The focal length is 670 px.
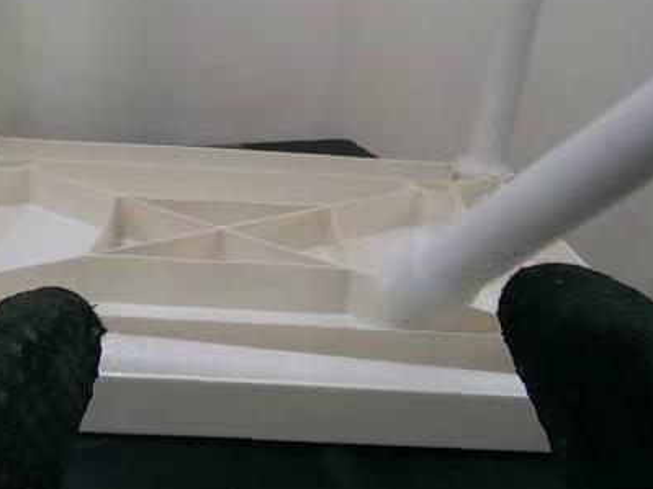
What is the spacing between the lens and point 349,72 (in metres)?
0.794

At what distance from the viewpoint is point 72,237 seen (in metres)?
0.432

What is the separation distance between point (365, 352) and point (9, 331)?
257 millimetres

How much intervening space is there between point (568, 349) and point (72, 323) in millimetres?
66

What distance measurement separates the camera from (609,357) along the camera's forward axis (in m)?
0.080

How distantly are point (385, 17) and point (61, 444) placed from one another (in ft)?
2.524

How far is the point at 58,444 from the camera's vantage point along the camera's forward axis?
0.257 ft

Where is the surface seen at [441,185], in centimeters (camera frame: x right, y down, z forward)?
(9.3, -4.7, 55.7)

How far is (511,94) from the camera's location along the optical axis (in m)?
0.620

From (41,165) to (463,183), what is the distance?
34.4 cm

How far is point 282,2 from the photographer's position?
72.6cm

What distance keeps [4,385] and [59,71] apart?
0.644m

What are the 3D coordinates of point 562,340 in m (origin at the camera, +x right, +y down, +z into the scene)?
(0.030, 0.013, 0.088)

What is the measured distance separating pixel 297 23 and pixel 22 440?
727mm

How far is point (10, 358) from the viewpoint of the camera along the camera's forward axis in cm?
7.0

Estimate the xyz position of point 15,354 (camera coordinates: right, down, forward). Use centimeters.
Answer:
(-3.5, 1.3, 7.1)

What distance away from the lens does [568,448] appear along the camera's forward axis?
0.087 metres

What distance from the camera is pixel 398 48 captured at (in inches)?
31.81
